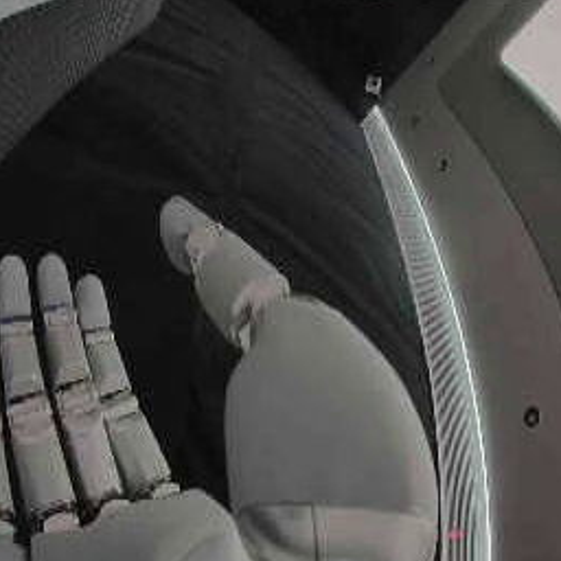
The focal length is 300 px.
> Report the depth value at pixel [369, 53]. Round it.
~272 cm
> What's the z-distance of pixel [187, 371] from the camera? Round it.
~59 cm
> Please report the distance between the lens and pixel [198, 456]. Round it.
~52 cm
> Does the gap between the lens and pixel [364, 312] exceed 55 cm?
Yes
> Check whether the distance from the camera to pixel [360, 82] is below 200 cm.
No
